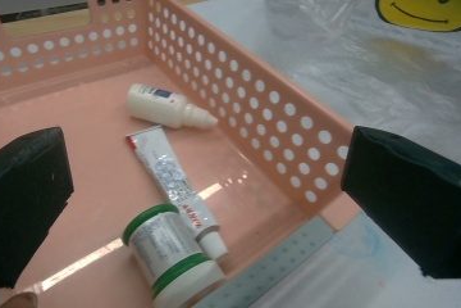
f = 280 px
> Would the tube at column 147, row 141 appear on the left or right if this photo were shown mirrored?
right
> Which way should the tube slide to reach the nearer side edge of the photo, right or left?
left
